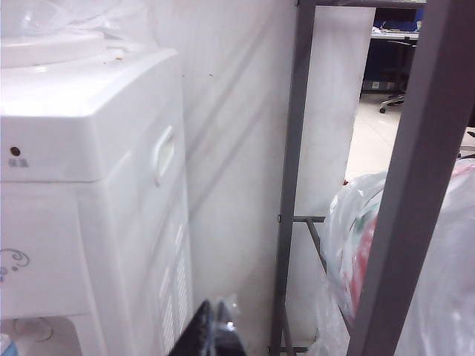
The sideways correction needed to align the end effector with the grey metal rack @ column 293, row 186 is 79 mm right.
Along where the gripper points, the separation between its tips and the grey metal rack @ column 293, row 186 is 361 mm.
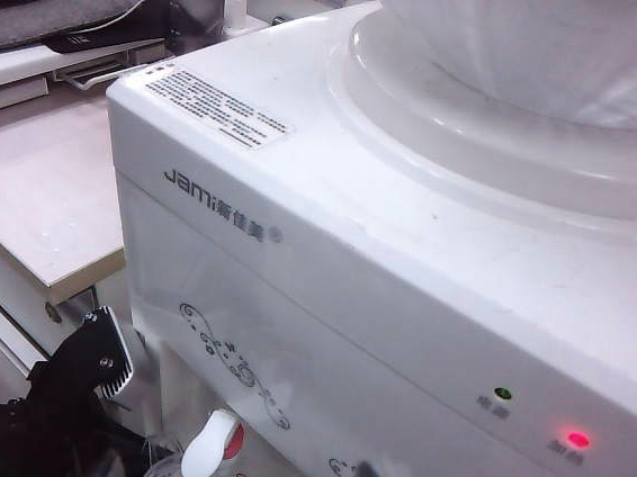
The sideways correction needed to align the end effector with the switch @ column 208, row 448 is 35 mm left.
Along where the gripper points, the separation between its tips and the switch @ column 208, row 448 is 126 mm.
